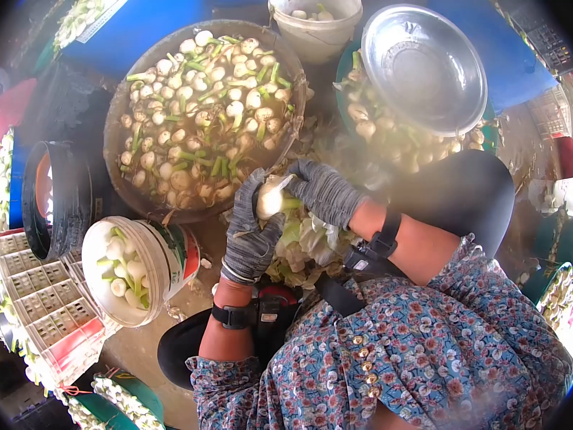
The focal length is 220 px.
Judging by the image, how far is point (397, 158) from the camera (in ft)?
1.588

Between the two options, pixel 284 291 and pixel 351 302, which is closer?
pixel 351 302

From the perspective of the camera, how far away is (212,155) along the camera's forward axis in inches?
20.71

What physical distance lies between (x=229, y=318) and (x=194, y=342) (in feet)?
0.437

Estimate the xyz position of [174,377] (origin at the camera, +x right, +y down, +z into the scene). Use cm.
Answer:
(-20.0, 29.7, 28.0)

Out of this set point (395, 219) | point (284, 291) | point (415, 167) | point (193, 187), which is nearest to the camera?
point (395, 219)

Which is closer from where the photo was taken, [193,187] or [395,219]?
[395,219]

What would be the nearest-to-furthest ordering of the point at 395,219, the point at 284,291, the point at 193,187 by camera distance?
the point at 395,219
the point at 193,187
the point at 284,291

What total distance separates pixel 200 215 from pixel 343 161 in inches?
16.53

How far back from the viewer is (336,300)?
287mm

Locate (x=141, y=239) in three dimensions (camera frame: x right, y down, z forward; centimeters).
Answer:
(-31.9, 5.4, 40.8)

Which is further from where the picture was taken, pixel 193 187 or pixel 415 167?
pixel 193 187

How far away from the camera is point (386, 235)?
0.862 ft

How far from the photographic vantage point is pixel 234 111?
0.507 m

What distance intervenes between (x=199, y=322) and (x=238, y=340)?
127mm

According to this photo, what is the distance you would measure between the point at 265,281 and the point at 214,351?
38.2 cm

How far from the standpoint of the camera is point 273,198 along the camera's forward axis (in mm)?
306

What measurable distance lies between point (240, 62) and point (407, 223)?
56.4cm

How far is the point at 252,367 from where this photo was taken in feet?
0.917

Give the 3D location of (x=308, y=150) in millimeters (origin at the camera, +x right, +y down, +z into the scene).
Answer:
(64, -187, 621)

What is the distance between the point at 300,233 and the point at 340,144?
31.0 cm

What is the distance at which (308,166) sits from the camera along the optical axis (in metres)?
0.315

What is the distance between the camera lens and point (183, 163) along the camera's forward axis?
20.47 inches
